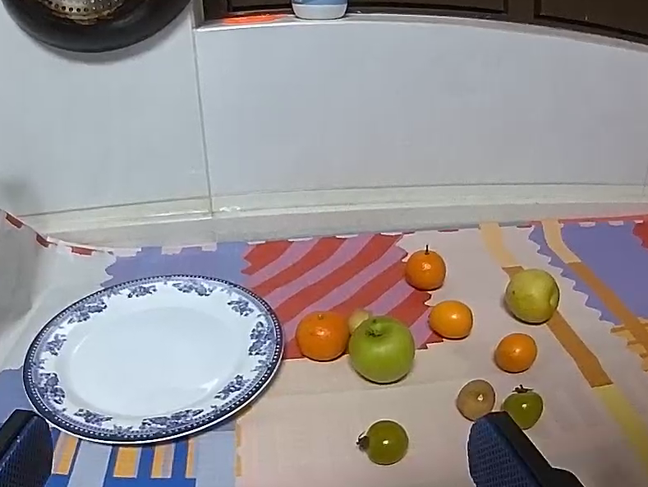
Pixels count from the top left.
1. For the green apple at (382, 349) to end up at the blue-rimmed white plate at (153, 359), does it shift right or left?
left
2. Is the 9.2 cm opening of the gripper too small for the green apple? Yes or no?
no
